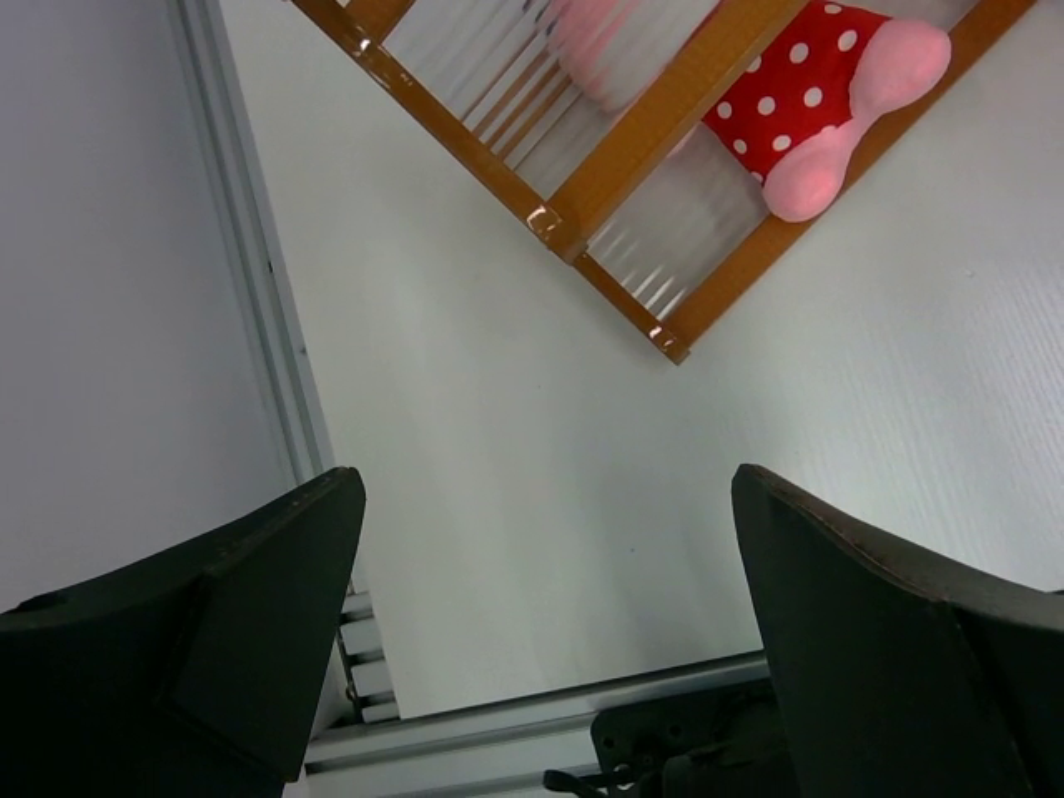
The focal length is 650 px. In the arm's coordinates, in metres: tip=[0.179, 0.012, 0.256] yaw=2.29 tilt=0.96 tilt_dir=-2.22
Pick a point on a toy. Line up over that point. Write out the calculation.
Toy: at (848, 65)
Spot straight below the gripper: (669, 457)
Error right in the image ≈ 0.092 m
Error up in the image ≈ 0.170 m
Image right, in the arm's axes = (cos(yaw), sin(yaw)) = (cos(2.29), sin(2.29)) = (-0.659, 0.752)
Image up, in the arm's axes = (-sin(yaw), cos(yaw)) = (-0.752, -0.659)
Move = error right × image right + error up × image up = 0.092 × (-0.659, 0.752) + 0.170 × (-0.752, -0.659) = (-0.188, -0.043) m
Goal = tip + move = (0.179, 0.012) + (-0.188, -0.043) = (-0.009, -0.031) m
Distance to move = √((-0.188)² + (-0.043)²) = 0.193 m
Lined up before moving (within 0.02 m)? 0.193 ≥ 0.02, so no
